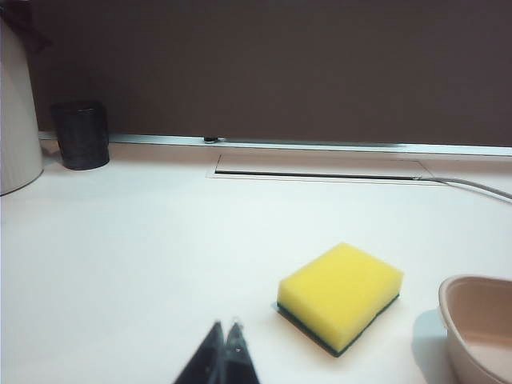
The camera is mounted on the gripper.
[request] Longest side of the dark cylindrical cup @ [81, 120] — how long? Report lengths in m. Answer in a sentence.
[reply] The longest side of the dark cylindrical cup @ [81, 120] is approximately 0.111 m.
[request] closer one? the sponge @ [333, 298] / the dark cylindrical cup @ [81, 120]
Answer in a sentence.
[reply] Of the sponge @ [333, 298] and the dark cylindrical cup @ [81, 120], the shallower in depth is the sponge.
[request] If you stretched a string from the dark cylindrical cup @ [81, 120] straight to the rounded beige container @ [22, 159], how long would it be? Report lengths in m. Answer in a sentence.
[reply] Between the dark cylindrical cup @ [81, 120] and the rounded beige container @ [22, 159], the distance is 0.104 m.
